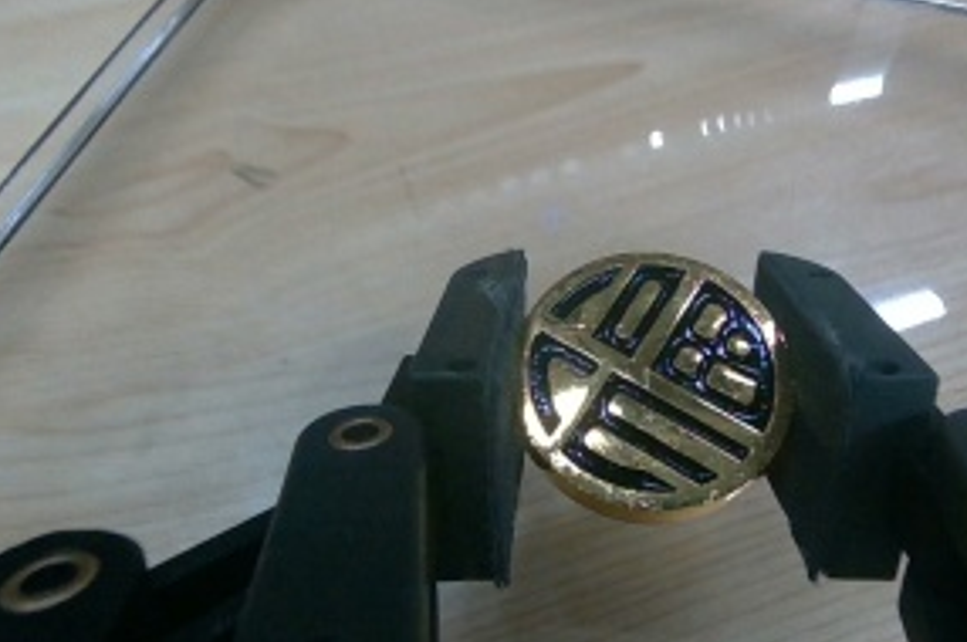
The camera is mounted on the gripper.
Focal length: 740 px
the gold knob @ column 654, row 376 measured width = 0.031 metres
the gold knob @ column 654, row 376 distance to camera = 0.087 metres
